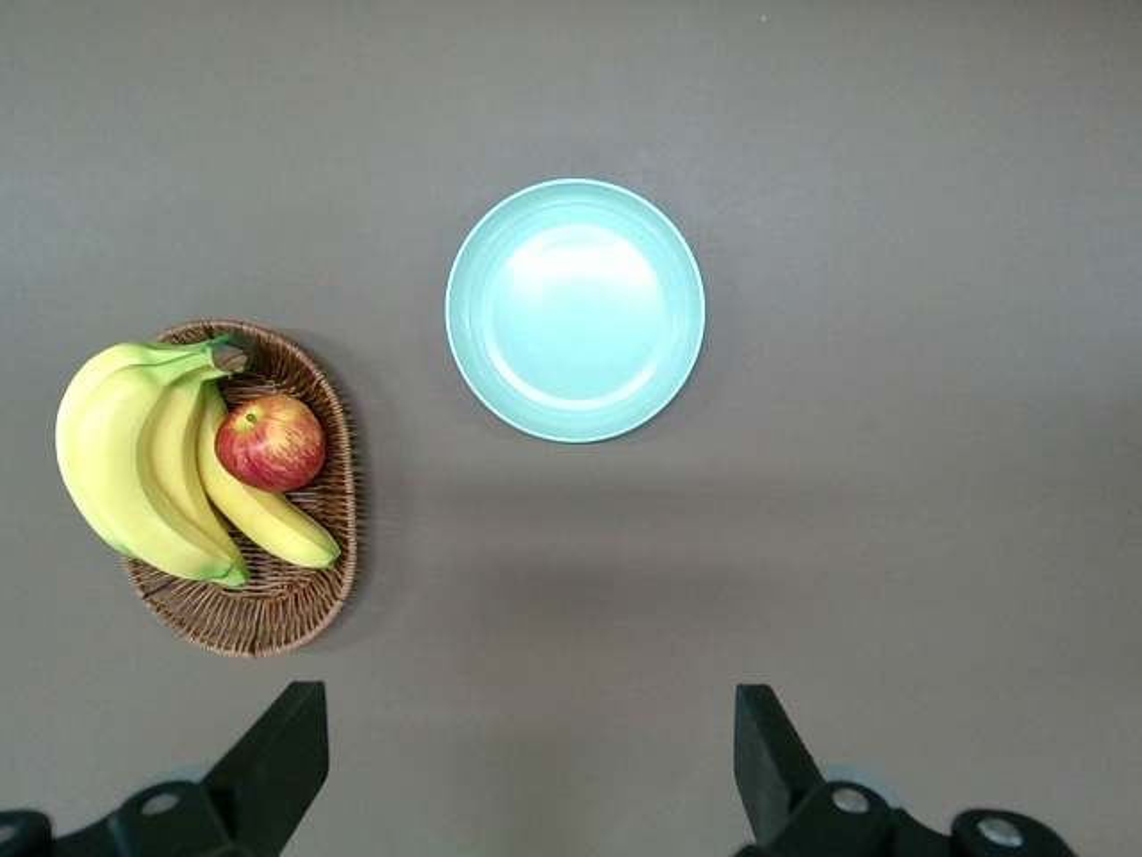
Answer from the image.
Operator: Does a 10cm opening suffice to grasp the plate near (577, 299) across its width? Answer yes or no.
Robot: no
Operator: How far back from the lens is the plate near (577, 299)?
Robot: 54.0cm
